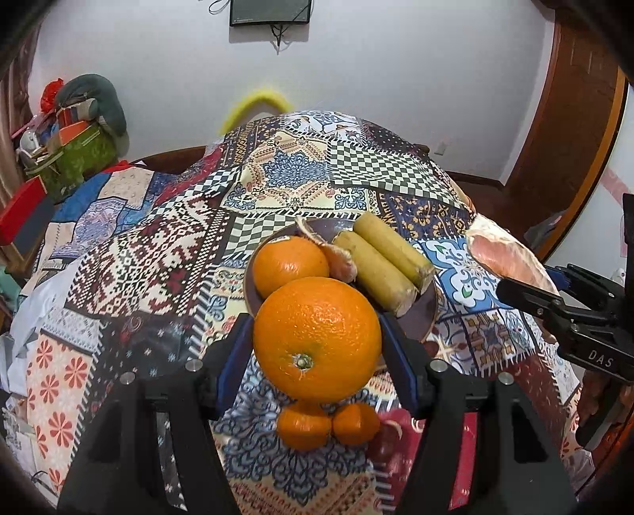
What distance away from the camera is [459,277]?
0.260m

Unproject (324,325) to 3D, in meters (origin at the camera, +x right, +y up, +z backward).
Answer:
(0.003, -0.028, -0.094)

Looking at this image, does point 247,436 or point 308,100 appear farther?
point 308,100

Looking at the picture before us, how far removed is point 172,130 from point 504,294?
1.611m

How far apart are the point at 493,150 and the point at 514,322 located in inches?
82.00

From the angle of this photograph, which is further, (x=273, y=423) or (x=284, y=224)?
(x=284, y=224)

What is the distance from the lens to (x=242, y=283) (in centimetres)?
22.2

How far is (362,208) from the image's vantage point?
0.370 metres

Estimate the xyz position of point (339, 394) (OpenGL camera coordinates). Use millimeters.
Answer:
(10, -60, -93)

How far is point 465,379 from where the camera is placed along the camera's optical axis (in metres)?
0.063

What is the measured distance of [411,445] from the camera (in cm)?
13.2

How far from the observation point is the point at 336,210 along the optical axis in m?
0.365

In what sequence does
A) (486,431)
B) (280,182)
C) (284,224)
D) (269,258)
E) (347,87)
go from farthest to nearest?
1. (347,87)
2. (280,182)
3. (284,224)
4. (269,258)
5. (486,431)

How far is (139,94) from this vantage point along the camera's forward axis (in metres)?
0.878

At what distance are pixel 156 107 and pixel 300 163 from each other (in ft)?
4.080

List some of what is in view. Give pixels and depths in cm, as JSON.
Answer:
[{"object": "plate", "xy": [419, 317], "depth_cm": 21.5}, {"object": "peeled mandarin", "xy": [303, 426], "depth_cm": 12.8}, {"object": "dark red fruit", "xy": [382, 440], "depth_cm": 13.0}, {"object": "patchwork cloth", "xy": [158, 253], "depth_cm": 24.1}]

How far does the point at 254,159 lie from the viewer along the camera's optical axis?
397 mm

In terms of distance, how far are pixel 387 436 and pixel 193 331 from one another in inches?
7.02
